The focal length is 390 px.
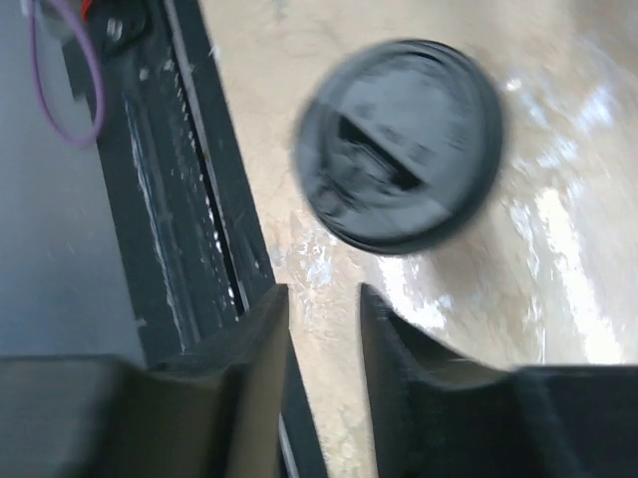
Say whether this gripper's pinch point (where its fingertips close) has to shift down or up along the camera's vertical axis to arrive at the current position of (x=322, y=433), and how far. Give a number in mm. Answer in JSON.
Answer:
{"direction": "down", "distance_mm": 127}

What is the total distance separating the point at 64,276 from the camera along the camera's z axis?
1.338 ft

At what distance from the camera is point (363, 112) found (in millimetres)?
156

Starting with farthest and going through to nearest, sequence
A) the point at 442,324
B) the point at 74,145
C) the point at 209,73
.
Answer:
the point at 74,145 → the point at 209,73 → the point at 442,324

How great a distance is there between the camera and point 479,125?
142mm

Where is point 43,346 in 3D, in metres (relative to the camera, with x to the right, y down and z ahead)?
(-0.309, 0.110, 0.422)

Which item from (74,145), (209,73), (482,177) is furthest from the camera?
(74,145)

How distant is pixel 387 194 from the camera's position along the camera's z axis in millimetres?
152

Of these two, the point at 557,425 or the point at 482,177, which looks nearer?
the point at 557,425

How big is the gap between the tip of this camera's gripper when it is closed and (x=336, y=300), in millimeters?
145

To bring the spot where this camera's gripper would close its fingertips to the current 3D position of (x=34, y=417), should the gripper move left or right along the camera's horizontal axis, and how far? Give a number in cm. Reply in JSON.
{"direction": "left", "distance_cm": 2.2}

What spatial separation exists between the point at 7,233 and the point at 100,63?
0.759 feet

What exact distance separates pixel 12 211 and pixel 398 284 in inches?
17.68

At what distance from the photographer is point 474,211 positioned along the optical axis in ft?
0.481

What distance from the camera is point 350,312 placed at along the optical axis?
110 millimetres

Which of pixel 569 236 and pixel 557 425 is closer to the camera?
pixel 557 425

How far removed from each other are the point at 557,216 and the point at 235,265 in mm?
237

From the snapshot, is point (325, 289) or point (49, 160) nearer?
point (325, 289)

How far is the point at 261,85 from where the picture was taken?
0.317 meters

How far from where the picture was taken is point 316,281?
0.299 m

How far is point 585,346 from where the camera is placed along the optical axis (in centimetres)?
23.0

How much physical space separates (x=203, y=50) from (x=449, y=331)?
1.009 feet

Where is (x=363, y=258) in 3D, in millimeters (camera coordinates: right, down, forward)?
(26, 10, 284)

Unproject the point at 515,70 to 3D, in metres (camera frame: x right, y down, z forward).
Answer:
(0.118, -0.110, 0.243)

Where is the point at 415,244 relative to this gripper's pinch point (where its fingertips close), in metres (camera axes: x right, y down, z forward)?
(0.036, -0.018, 0.005)

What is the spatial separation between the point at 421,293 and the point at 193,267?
0.195 metres

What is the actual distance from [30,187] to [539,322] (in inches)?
20.13
